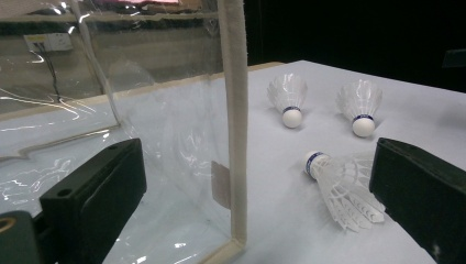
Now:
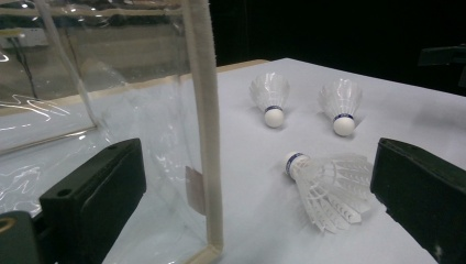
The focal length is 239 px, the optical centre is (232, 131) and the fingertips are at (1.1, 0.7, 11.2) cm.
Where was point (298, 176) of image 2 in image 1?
[319, 175]
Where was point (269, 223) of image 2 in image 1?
[291, 220]
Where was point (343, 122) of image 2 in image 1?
[362, 123]
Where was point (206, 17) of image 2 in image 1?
[240, 15]
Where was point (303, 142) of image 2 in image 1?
[323, 142]
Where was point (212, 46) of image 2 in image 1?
[245, 44]
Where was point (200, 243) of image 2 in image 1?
[224, 237]
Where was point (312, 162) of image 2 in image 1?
[333, 161]
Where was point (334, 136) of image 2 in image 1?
[354, 137]
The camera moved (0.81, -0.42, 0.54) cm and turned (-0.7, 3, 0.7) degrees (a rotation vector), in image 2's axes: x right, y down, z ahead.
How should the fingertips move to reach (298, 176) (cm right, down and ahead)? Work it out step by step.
Match in image 1: (319, 175)
Lens distortion: small
With the camera's turn undone = (319, 175) rotated by (0.7, -3, -0.7) degrees = (305, 170)
Shift in x = 305 - 298 = 7 px, too small to triangulate
Depth ~ 20.8 cm
Right of the camera = (x - centre x) * depth / focal length = (298 - 232) * 20.8 / 239 = 5.7 cm
Down from the camera = (y - centre y) * depth / focal length = (176 - 131) * 20.8 / 239 = 3.9 cm
Offset = (right, down, depth) - fingertips = (5.7, 3.9, 20.8) - (1.1, 0.7, 11.2) = (4.6, 3.2, 9.6) cm
If I closed now, would that point be between the fingertips? no
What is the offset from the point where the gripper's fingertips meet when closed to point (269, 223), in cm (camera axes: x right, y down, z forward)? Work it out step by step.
Match in image 1: (291, 220)
Lens distortion: small, but the parallax is too slight for a reliable depth
Depth ~ 18.6 cm
Right of the camera = (x - centre x) * depth / focal length = (269 - 232) * 18.6 / 239 = 2.9 cm
Down from the camera = (y - centre y) * depth / focal length = (223 - 131) * 18.6 / 239 = 7.2 cm
Offset = (right, down, depth) - fingertips = (2.9, 7.2, 18.6) - (1.1, 0.7, 11.2) = (1.8, 6.5, 7.4) cm
If I closed now, would that point be between the fingertips? no
